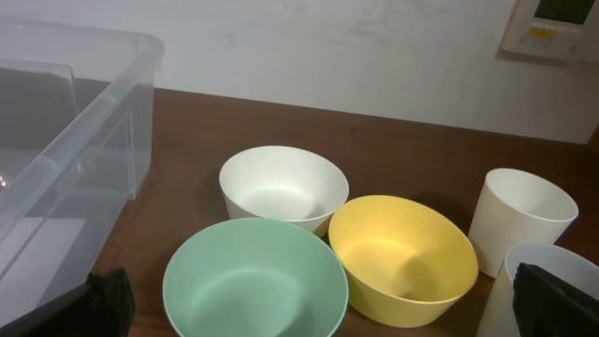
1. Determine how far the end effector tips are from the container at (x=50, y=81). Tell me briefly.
Roughly 40.0 cm.
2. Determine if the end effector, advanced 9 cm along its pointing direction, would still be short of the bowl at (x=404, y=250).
Yes.
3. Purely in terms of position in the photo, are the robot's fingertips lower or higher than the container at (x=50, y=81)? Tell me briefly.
In the photo, the robot's fingertips appear lower than the container at (x=50, y=81).
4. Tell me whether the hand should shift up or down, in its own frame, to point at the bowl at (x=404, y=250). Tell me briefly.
It's down.
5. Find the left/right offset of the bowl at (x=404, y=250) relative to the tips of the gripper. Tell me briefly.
Approximately 8.3 cm right.
